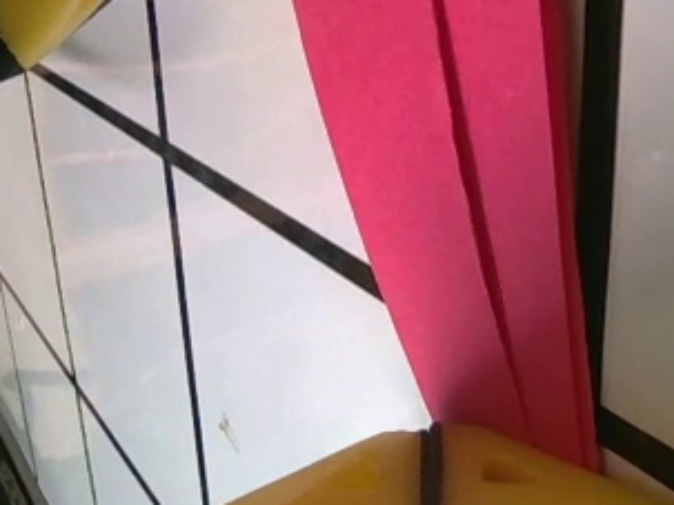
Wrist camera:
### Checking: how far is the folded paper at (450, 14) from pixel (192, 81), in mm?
72 mm.

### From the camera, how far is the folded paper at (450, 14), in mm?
77 mm.

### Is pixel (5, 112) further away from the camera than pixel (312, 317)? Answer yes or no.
Yes.

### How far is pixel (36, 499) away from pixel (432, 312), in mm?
367 mm.

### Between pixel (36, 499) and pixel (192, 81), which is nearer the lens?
Pixel (192, 81).

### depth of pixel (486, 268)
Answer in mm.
84 mm.

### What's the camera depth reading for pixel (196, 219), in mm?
155 mm.

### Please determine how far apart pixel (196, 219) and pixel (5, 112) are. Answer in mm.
147 mm.

